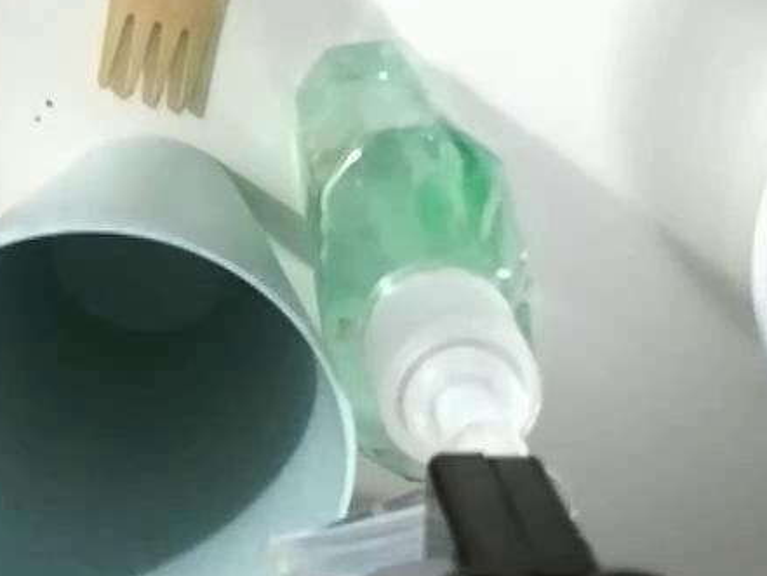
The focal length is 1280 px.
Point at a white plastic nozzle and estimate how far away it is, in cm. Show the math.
Pixel: (456, 381)
Edge pixels: (369, 371), (533, 356)
Size in the image = sqrt((533 - 369)^2 + (371 - 356)^2) = 165 px
Real size: about 2.7 cm
Depth = focal length * real size / size in the image = 1280 * 2.7 / 165 = 20.9 cm
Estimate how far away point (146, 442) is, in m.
0.306
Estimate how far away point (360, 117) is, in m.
0.269
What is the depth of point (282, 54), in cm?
32.3
